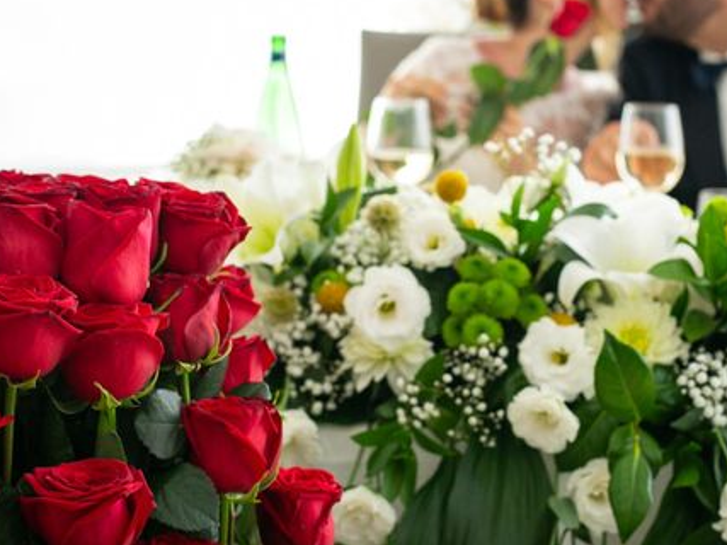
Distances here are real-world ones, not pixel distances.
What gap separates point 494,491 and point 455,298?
0.13 meters

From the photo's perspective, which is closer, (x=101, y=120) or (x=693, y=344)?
(x=693, y=344)

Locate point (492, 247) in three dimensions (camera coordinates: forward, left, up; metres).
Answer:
(0.98, -0.09, 0.02)

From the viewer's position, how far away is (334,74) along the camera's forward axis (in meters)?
3.69

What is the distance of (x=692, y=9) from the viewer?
9.43ft

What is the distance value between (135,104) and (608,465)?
248 centimetres

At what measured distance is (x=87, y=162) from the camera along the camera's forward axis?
2.99 meters

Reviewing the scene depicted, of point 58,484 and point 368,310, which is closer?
point 58,484

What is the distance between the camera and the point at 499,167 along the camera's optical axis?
7.27 ft

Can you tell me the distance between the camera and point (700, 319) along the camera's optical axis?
0.92m

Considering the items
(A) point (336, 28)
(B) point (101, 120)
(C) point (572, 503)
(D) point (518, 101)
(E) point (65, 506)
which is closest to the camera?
(E) point (65, 506)

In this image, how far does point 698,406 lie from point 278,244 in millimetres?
305

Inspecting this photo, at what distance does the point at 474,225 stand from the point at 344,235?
0.09m

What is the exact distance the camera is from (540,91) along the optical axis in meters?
2.50

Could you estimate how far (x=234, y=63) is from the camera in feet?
11.2

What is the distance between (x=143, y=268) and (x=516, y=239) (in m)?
0.54

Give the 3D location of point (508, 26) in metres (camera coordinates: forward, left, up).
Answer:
(3.01, -0.30, 0.51)

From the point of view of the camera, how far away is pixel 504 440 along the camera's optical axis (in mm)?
932

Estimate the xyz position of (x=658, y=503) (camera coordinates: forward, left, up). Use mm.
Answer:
(948, -190, -148)

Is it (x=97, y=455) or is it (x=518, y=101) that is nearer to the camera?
(x=97, y=455)

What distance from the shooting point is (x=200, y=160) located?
1147 mm

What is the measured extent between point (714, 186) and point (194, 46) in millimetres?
1264

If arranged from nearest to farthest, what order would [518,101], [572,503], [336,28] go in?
[572,503]
[518,101]
[336,28]
